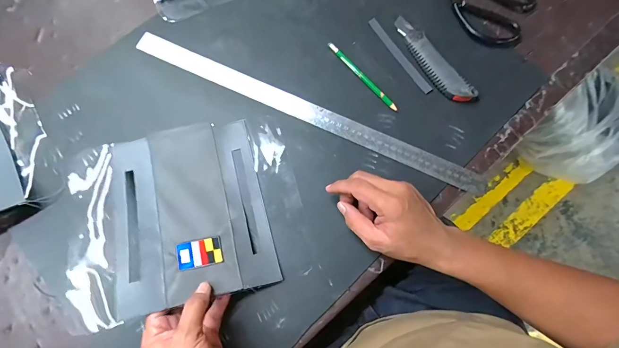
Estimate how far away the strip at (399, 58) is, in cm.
46.6
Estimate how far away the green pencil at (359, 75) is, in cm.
45.4
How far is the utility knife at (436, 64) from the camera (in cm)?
45.3
